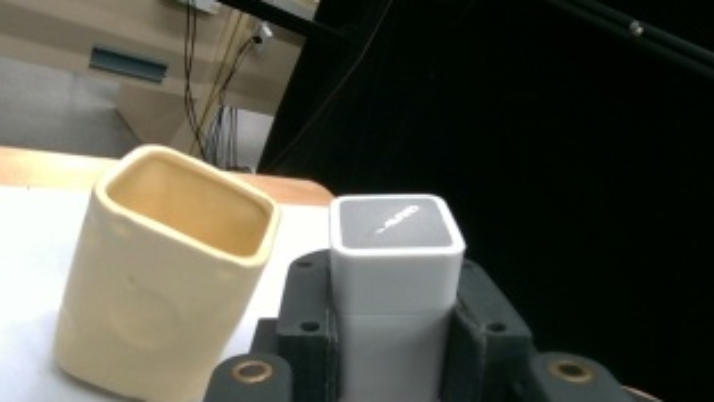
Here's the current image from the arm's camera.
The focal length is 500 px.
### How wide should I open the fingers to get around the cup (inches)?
3.1

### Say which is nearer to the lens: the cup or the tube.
tube

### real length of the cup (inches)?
5.1

